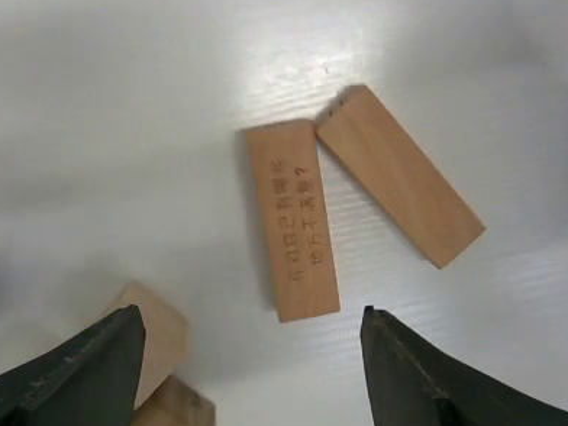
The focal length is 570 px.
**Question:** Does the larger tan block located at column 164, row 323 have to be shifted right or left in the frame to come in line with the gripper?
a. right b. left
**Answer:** a.

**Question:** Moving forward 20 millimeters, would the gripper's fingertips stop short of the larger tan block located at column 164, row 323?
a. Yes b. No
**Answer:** a.

